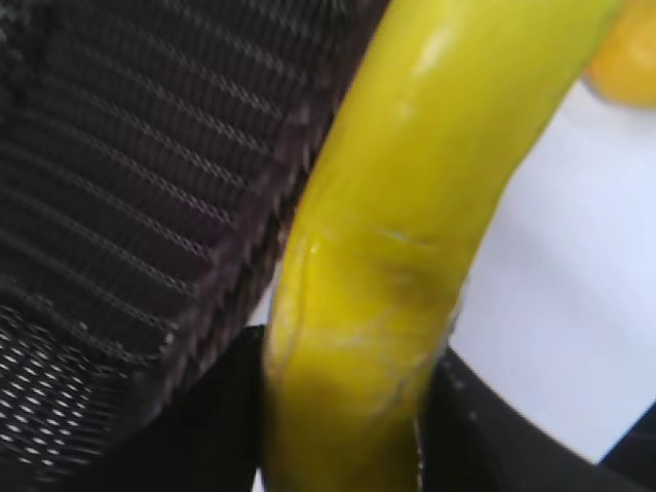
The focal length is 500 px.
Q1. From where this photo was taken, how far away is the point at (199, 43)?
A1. About 27 cm from the camera.

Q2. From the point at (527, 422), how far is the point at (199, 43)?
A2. Just about 26 cm.

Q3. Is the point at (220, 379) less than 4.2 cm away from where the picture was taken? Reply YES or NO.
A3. NO

